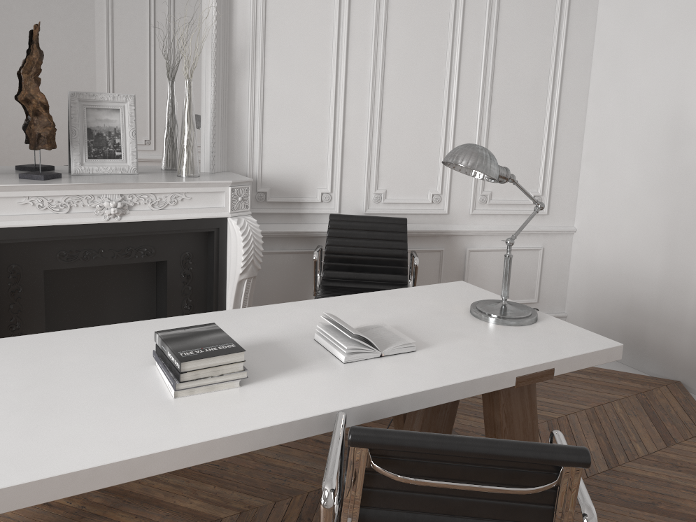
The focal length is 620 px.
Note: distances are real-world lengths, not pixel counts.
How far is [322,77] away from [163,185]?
4.07 ft

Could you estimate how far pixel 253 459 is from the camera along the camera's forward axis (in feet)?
9.26

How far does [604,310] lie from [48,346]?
140 inches

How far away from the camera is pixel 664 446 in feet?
10.2

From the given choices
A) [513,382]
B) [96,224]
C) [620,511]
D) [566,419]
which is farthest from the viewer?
[566,419]

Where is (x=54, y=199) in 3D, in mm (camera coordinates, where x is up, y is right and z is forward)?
(294, -1394, 2917)

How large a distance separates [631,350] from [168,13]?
3562 mm

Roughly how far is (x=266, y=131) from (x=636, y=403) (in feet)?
8.73

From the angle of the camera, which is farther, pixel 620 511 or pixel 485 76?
pixel 485 76

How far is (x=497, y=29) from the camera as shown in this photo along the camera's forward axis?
3944 mm

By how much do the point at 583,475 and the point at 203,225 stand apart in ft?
7.21

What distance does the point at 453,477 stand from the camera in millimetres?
1341

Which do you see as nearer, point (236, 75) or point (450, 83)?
point (236, 75)

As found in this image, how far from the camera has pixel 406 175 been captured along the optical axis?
4.03m

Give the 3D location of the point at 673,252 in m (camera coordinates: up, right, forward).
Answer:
(0.05, 2.00, 3.82)

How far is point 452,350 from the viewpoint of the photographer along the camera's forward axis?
2.17 m

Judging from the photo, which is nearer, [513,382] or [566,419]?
[513,382]

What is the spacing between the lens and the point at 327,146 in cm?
385

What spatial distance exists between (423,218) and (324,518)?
116 inches

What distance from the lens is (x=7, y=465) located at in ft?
4.55

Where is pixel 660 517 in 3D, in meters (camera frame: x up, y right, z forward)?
(-1.02, 1.25, 2.57)

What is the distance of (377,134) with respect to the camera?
12.8 feet

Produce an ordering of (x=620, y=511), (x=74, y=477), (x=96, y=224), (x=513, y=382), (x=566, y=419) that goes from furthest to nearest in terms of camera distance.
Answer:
(x=566, y=419)
(x=96, y=224)
(x=620, y=511)
(x=513, y=382)
(x=74, y=477)
